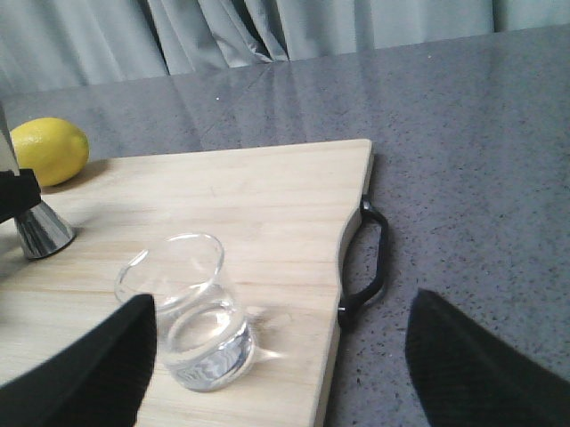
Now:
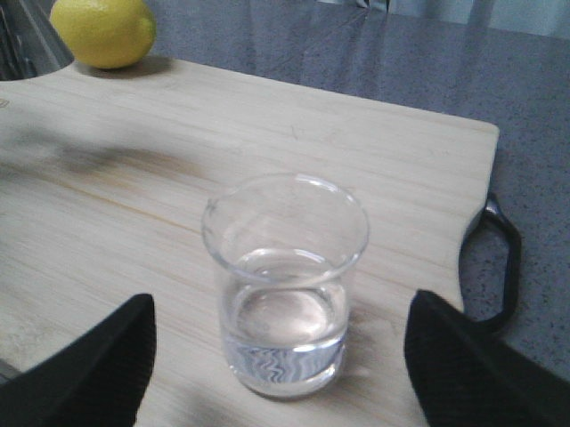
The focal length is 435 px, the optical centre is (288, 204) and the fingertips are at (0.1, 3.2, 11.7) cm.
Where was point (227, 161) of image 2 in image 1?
[162, 231]
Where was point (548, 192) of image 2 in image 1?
[417, 179]
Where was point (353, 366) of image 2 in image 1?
[263, 352]
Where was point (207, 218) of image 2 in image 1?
[119, 282]
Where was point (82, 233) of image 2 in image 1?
[58, 321]
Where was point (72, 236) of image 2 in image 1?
[51, 326]
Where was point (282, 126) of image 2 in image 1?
[203, 189]
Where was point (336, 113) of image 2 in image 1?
[245, 166]
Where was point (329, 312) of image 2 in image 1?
[229, 316]
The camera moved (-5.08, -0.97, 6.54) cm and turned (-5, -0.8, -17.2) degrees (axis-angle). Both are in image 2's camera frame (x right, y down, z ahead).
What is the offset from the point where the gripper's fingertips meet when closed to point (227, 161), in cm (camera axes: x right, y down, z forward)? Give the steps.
Match in image 1: (162, 231)
Lens distortion: small
Corrected for the turn = (162, 231) rotated by (5, 0.8, 17.2) degrees = (172, 156)
Parallax in x = 172 - 227 = -55 px
Pixels from centre = 172 - 288 = -116 px
Depth = (focal length × move right - pixels from centre × move ahead) / parallax = (435 × (-5.08) - (-116) × 6.54) / (-55) = (-2209.8 - (-758.64)) / (-55) = -1451.16 / (-55) = 26.4 cm
Right of the camera = (x - centre x) × depth / focal length = (227 - 288) × 26.4 / 435 = -3.7 cm
Down from the camera = (y - centre y) × depth / focal length = (161 - 204) × 26.4 / 435 = -2.6 cm
From the fingertips = (right, down, depth) - fingertips = (-3.7, -2.6, 26.4) - (0.1, 3.2, 11.7) = (-3.8, -5.8, 14.7) cm
Would closing now pinch that exact spot? no
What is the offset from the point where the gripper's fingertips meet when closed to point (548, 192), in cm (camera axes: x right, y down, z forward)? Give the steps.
Match in image 1: (417, 179)
Lens distortion: small
Corrected for the turn = (417, 179) rotated by (5, 0.8, 17.2) degrees = (432, 182)
Parallax in x = 432 - 548 = -116 px
Pixels from centre = 432 - 288 = 144 px
Depth = (focal length × move right - pixels from centre × move ahead) / parallax = (435 × (-5.08) - 144 × 6.54) / (-116) = (-2209.8 - 941.76) / (-116) = -3151.56 / (-116) = 27.2 cm
Right of the camera ≈ 16.1 cm
Down from the camera ≈ -0.7 cm
From the fingertips = (right, down, depth) - fingertips = (16.1, -0.7, 27.2) - (0.1, 3.2, 11.7) = (16.0, -3.9, 15.5) cm
Would closing now pinch that exact spot? no
